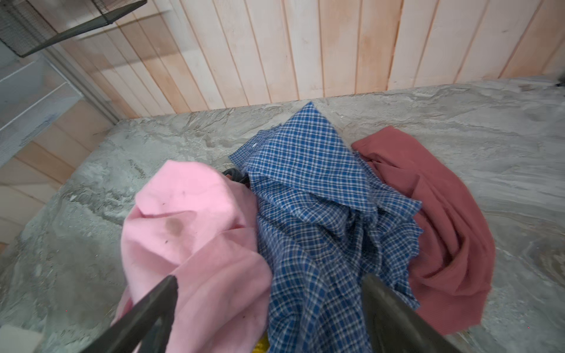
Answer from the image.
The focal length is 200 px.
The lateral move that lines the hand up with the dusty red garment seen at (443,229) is 7.5 in right.
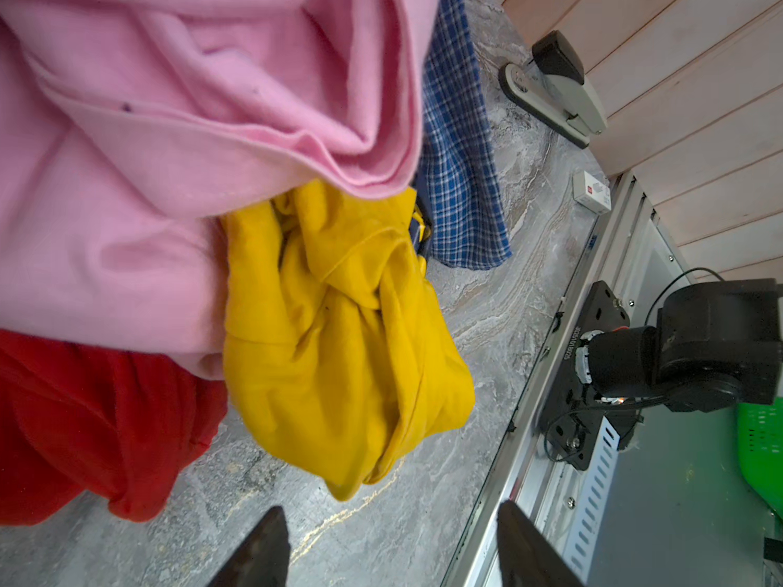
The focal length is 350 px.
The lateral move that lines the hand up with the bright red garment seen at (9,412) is 5.6 in left.
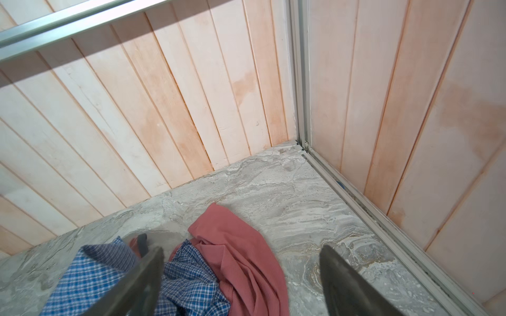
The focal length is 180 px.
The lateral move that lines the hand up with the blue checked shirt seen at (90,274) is 5.9 in left.
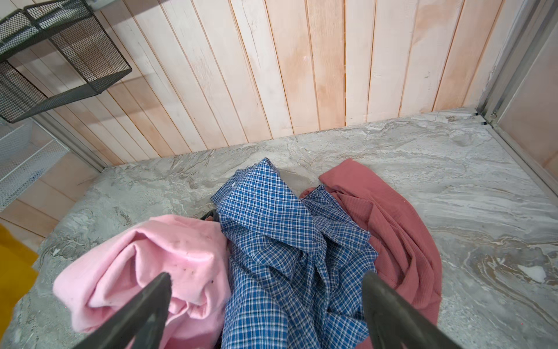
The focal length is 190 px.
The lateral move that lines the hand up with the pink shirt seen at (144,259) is 4.0 in left.
